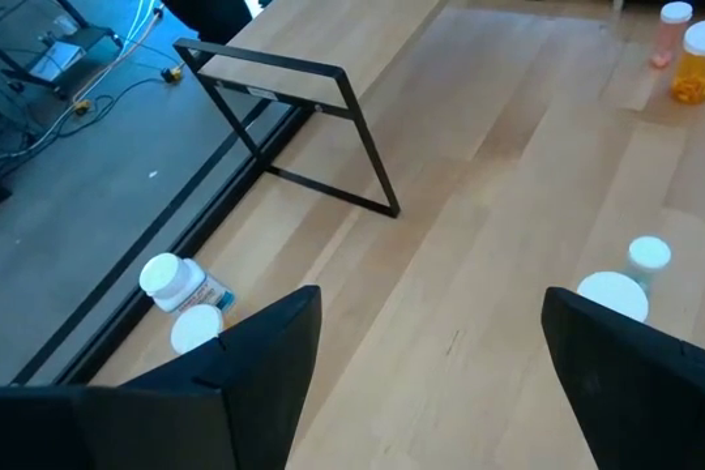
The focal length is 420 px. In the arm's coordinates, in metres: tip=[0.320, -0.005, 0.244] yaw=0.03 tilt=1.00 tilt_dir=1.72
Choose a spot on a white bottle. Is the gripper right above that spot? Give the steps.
White bottle: pixel (175, 281)
Going straight down, the gripper lands at: (473, 465)
Gap right in the picture ≈ -0.245 m
Gap up in the picture ≈ 0.144 m
Picture right, in the arm's axes = (cos(yaw), sin(yaw)) = (cos(0.03), sin(0.03)) = (1.000, 0.030)
Picture up, in the arm's axes = (-sin(yaw), cos(yaw)) = (-0.030, 1.000)
Move = gap right × picture right + gap up × picture up = -0.245 × (1.000, 0.030) + 0.144 × (-0.030, 1.000) = (-0.249, 0.137) m
Target = tip + move = (0.320, -0.005) + (-0.249, 0.137) = (0.071, 0.132) m
Length of the move = √((-0.249)² + 0.137²) = 0.284 m
Lined up (within 0.02 m)? 0.284 ≥ 0.02, so no
